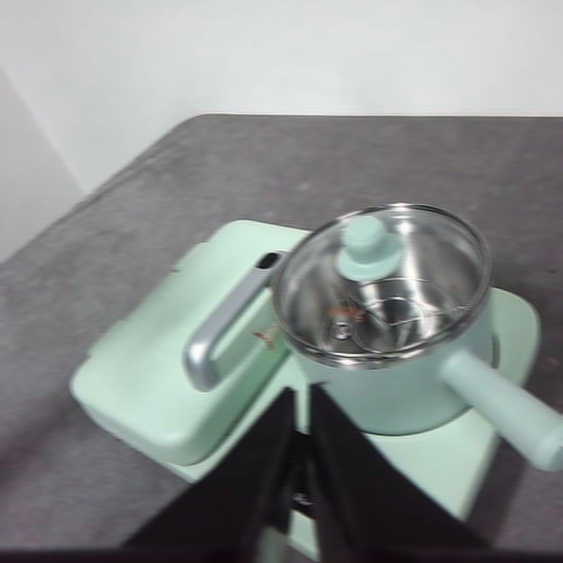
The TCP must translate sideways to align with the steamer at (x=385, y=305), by 62 mm to the right.
